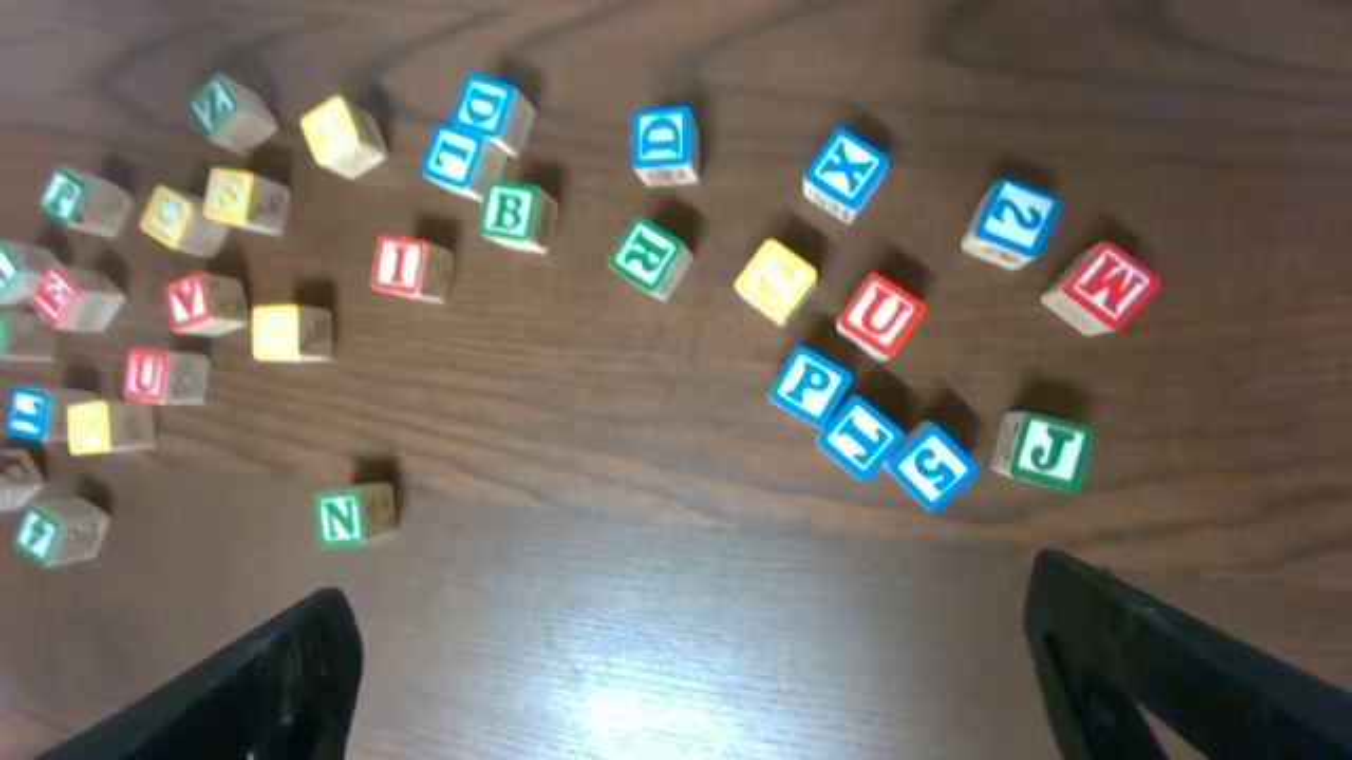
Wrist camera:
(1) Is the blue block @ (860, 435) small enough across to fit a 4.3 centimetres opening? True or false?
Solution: true
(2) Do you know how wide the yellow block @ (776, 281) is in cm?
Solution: about 3.1 centimetres
